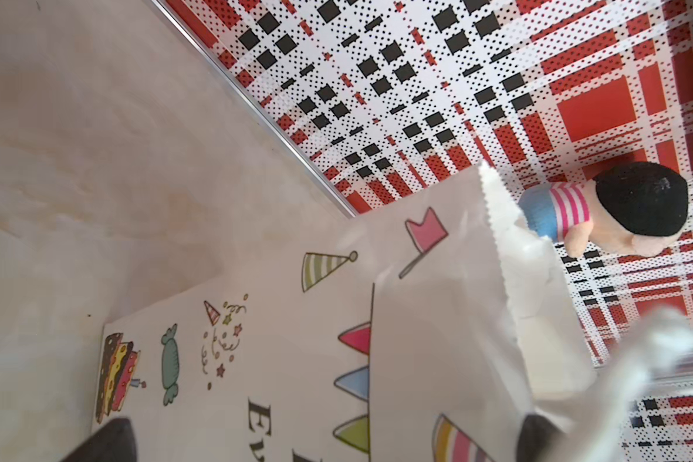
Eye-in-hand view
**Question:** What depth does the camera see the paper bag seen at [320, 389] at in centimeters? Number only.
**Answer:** 13.1

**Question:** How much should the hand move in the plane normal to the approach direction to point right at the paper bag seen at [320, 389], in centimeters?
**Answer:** left 0.1; down 2.0

